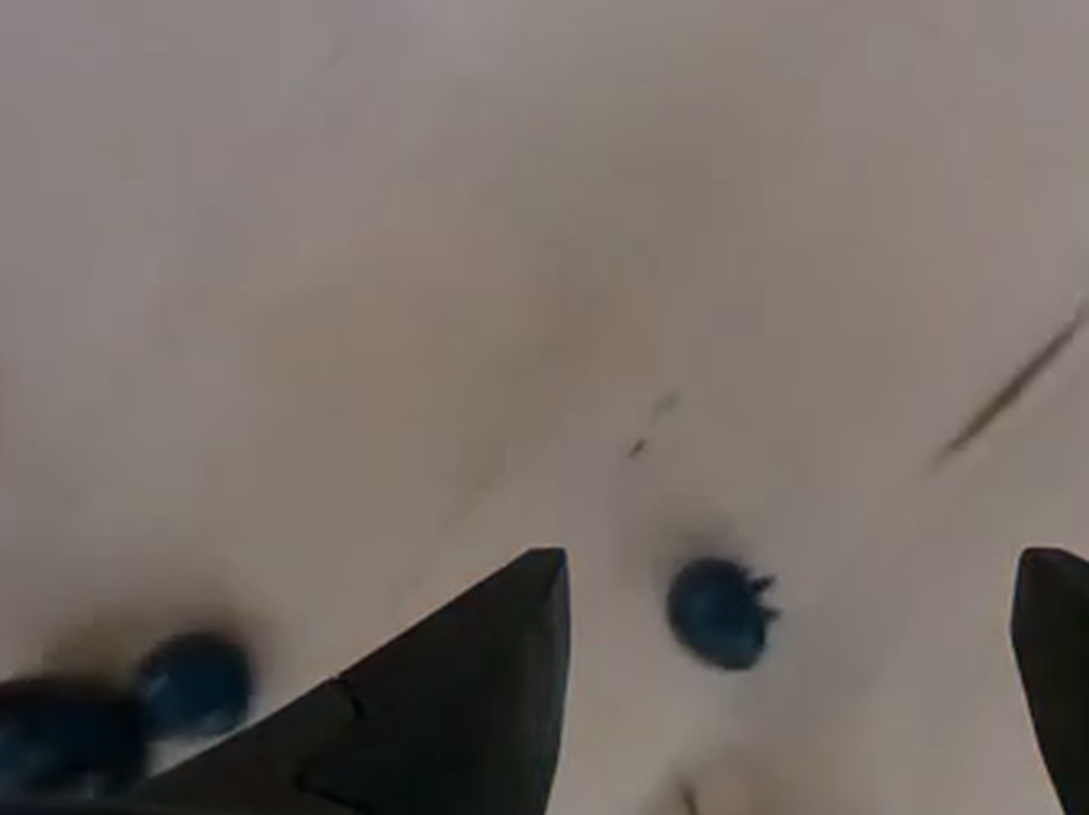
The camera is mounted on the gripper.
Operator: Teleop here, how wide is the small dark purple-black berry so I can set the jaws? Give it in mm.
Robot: 18 mm
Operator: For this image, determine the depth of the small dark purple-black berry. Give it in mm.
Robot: 163 mm
